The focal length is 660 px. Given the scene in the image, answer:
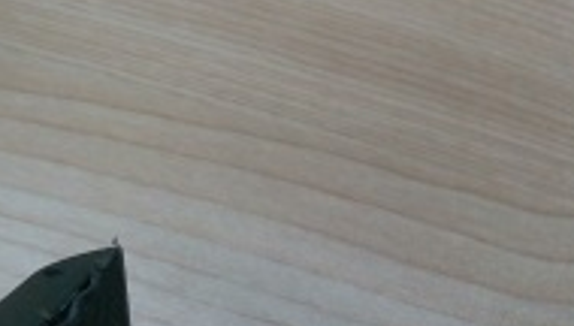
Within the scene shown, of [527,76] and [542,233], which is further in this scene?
[527,76]

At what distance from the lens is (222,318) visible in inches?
4.53

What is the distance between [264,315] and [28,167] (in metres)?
0.058

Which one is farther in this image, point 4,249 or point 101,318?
point 4,249

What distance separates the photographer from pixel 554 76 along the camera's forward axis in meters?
0.143

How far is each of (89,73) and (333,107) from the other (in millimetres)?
54

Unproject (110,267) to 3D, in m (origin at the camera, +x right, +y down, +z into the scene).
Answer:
(-0.023, 0.014, 0.086)

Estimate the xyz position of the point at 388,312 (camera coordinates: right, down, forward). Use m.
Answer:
(0.018, 0.027, 0.114)

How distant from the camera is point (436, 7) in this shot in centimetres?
15.7

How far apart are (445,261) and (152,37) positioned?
0.274 ft

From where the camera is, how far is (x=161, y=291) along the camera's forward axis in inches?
4.68

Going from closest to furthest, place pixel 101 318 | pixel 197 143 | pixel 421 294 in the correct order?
1. pixel 101 318
2. pixel 421 294
3. pixel 197 143

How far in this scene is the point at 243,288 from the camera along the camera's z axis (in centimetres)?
11.8

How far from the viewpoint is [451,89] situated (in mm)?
142

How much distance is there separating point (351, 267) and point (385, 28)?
61 mm

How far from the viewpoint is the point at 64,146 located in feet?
0.456

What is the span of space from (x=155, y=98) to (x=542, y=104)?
83 mm

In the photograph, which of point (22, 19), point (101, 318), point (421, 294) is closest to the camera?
point (101, 318)

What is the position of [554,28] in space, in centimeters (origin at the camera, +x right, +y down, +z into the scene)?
(6.2, -3.1, 15.1)

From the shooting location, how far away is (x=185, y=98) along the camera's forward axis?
145 mm

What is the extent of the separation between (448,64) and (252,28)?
1.79 inches

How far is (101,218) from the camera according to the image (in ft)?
0.422

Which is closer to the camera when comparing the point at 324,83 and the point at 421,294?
the point at 421,294
